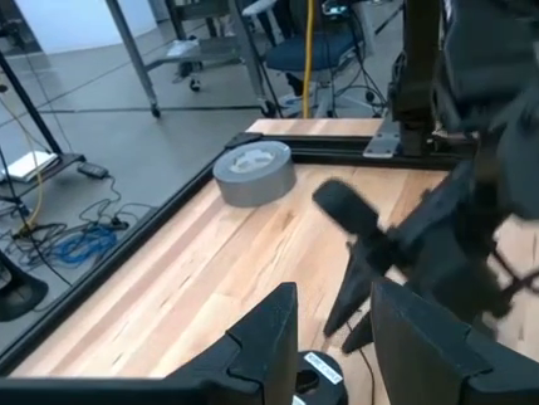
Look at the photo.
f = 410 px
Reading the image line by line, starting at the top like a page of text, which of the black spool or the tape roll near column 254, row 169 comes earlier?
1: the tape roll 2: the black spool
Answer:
1
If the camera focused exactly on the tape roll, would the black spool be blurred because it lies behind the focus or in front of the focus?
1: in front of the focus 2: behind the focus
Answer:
1
